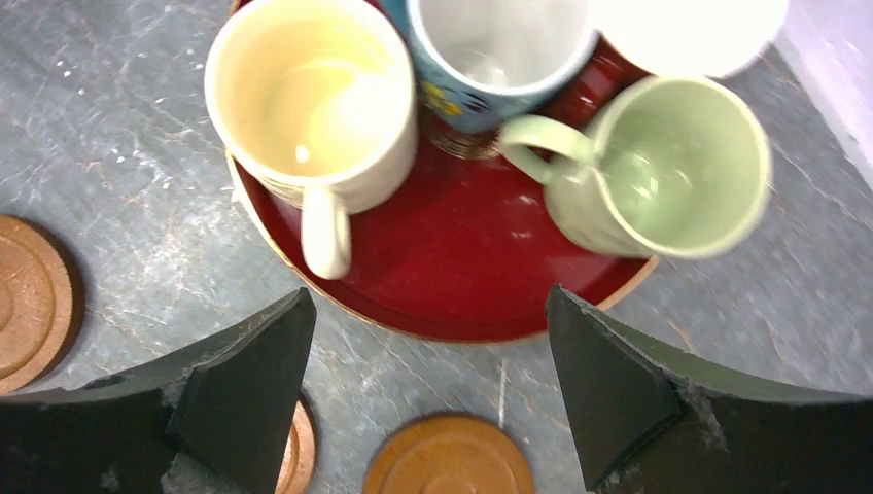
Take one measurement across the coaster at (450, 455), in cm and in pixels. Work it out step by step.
Actual size ≈ 9.0 cm
Edge pixels: (377, 454), (521, 454)
Apparent size = 521 − 377 = 144 px
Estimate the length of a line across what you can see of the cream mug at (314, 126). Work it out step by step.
Actual size ≈ 8.6 cm
Edge pixels: (248, 171), (410, 61)
Apparent size = √((410 − 248)² + (171 − 61)²) = 196 px
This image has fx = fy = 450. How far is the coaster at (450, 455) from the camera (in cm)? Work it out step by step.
Distance from the camera = focal length × actual size ÷ apparent size = 450 × 9.0 ÷ 144 = 28.1 cm
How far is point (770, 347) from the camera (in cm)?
31.0
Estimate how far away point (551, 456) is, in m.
0.293
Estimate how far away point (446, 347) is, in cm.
28.8
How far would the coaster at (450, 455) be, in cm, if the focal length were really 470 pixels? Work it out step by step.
Distance from the camera = focal length × actual size ÷ apparent size = 470 × 9.0 ÷ 144 = 29.4 cm
